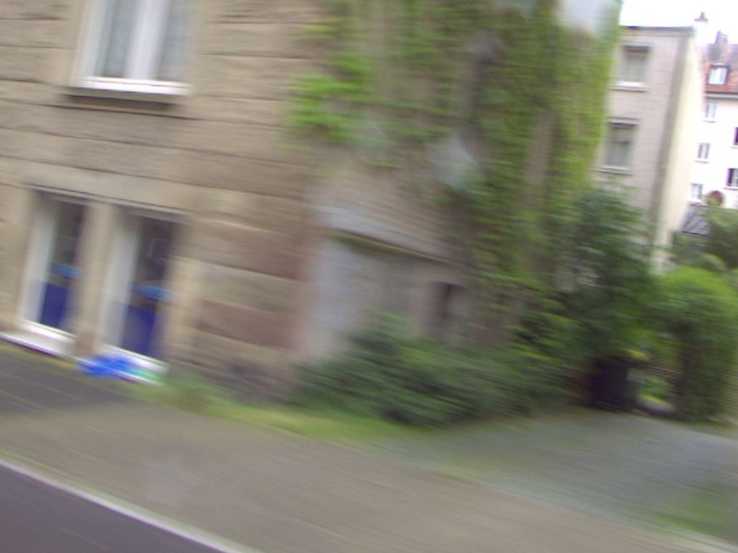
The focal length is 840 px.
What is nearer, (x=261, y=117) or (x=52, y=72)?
(x=261, y=117)

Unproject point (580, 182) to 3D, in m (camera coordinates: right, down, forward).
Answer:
(4.42, -1.91, 18.00)

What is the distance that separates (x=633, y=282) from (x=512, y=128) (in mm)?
5570

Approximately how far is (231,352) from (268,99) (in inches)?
89.3

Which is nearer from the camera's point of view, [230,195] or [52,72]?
[230,195]

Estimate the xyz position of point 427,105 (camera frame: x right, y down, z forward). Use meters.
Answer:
(0.66, -1.91, 9.77)

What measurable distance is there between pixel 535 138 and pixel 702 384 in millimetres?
10316

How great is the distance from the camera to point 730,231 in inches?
1281

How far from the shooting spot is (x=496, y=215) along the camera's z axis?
12660mm

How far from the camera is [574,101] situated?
16.2 m

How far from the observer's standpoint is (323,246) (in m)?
8.06

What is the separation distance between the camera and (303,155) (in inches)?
298

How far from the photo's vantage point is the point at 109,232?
8.50 metres

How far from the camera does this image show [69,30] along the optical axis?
889cm

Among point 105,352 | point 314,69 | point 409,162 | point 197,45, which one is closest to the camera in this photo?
point 314,69

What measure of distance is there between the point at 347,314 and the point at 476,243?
386cm

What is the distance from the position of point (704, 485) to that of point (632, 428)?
6.50 metres

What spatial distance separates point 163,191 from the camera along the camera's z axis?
8.14 meters

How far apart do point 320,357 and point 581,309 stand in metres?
9.00

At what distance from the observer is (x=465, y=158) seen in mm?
11563

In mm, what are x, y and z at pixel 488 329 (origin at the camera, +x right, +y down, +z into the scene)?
(1771, 764, 12891)

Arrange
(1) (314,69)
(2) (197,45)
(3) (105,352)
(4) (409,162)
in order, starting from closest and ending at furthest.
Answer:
(1) (314,69) → (2) (197,45) → (3) (105,352) → (4) (409,162)

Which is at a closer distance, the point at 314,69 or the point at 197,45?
the point at 314,69
